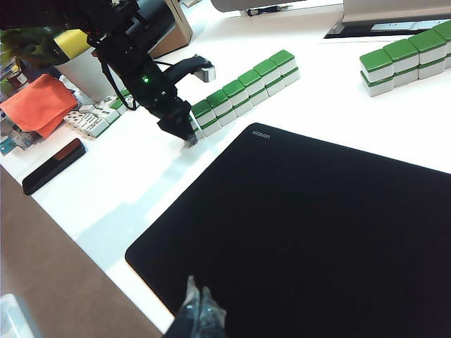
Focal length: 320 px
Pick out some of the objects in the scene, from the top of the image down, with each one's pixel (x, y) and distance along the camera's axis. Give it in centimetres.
1. cardboard box: [181, 35], 90.6 cm
2. orange cloth: [41, 106], 84.0 cm
3. black smartphone: [75, 149], 71.8 cm
4. black desk mat: [292, 234], 35.4 cm

